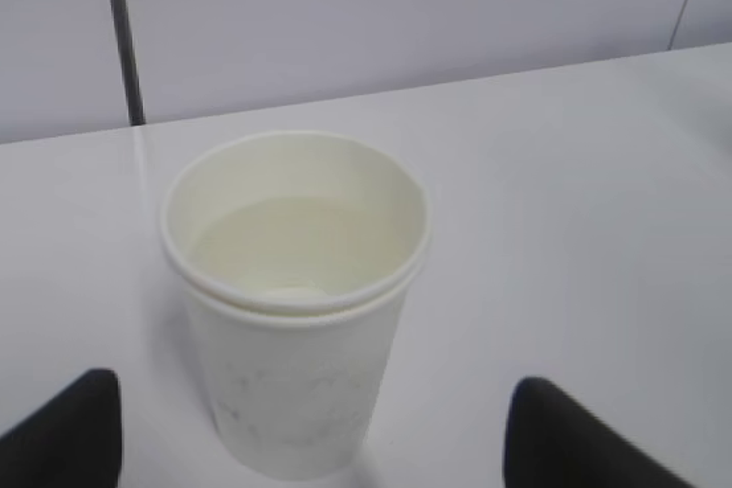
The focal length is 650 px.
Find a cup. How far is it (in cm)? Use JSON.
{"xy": [295, 230], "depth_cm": 21.9}
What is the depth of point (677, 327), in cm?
25.4
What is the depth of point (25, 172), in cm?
33.1
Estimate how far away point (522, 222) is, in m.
0.305
